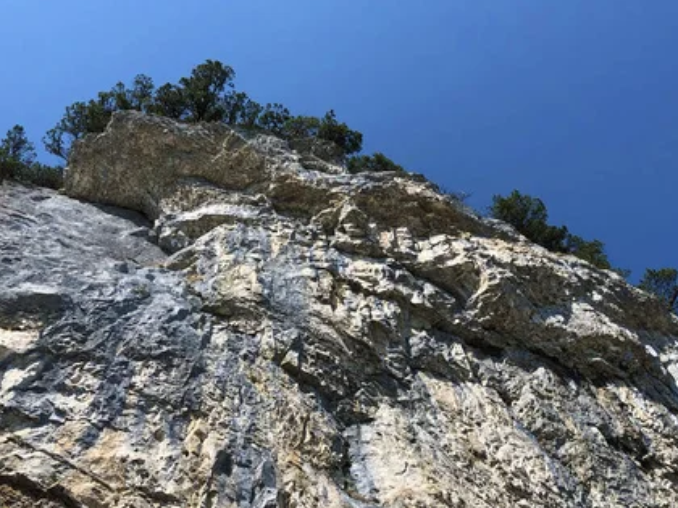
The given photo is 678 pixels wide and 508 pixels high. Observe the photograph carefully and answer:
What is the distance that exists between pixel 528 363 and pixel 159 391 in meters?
9.73

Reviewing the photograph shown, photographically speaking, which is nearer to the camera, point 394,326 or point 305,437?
point 305,437

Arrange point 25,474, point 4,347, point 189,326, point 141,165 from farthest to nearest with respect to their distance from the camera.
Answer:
1. point 141,165
2. point 189,326
3. point 4,347
4. point 25,474

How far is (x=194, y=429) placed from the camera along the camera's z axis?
10522mm

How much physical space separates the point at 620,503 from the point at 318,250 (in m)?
9.65

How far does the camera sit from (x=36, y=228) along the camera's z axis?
16.5 metres

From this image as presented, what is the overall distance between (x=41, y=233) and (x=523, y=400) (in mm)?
12691

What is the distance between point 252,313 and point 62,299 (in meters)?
3.85

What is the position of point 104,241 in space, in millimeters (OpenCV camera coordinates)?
(-6729, -361, 18340)

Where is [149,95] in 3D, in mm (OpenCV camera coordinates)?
(-8518, -7102, 28907)

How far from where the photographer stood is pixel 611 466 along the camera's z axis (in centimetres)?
1397

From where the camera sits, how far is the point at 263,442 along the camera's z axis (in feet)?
35.5

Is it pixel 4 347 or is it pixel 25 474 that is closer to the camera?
pixel 25 474

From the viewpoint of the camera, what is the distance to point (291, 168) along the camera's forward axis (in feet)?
67.4

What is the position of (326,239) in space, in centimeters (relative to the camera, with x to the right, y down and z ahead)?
(-34, -42, 1846)

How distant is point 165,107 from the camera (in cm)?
2854

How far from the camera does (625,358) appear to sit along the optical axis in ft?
56.3

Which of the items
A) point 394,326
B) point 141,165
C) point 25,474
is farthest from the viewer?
point 141,165

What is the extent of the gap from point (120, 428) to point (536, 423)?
9.23 m

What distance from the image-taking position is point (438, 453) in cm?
1241

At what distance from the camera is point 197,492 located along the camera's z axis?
372 inches

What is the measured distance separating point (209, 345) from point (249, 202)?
7775 mm

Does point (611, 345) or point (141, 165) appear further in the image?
point (141, 165)
